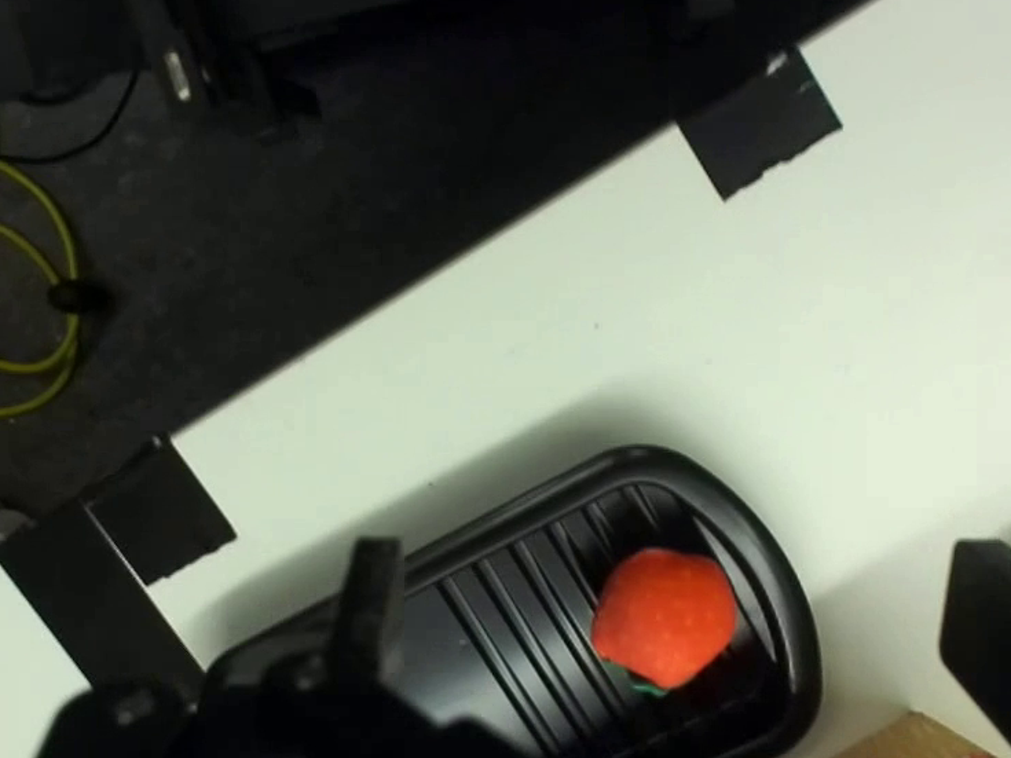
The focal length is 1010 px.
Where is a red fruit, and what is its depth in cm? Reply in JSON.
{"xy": [669, 608], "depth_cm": 37.9}
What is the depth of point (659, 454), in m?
0.386
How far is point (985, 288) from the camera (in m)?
0.384
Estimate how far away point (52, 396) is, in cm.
125.9
